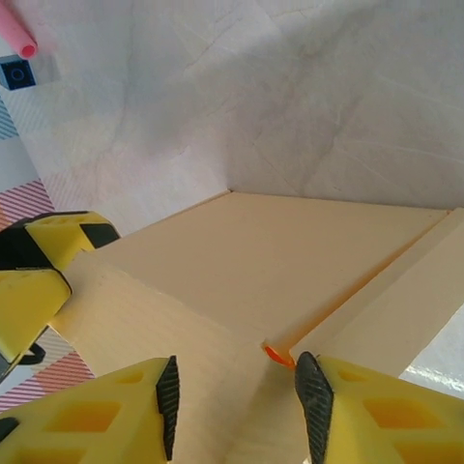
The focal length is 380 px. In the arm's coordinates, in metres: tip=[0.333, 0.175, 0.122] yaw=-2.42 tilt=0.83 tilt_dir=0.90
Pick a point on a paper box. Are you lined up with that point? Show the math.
Paper box: pixel (297, 261)
Going straight down, the gripper lands at: (286, 338)
Error right in the image ≈ -0.024 m (as if seen from straight overhead; perspective puts the point's pixel right of the landing spot)
Error up in the image ≈ -0.007 m (as if seen from straight overhead; perspective puts the point's pixel above the landing spot)
Image right, in the arm's axes = (cos(yaw), sin(yaw)) = (cos(-2.42), sin(-2.42)) = (-0.751, -0.661)
Image up, in the arm's axes = (-sin(yaw), cos(yaw)) = (0.661, -0.751)
Move = error right × image right + error up × image up = -0.024 × (-0.751, -0.661) + (-0.007) × (0.661, -0.751) = (0.013, 0.021) m
Target = tip + move = (0.333, 0.175) + (0.013, 0.021) = (0.346, 0.196) m
Length of the move = √(0.013² + 0.021²) = 0.025 m
Lined up (within 0.02 m)? 0.025 ≥ 0.02, so no
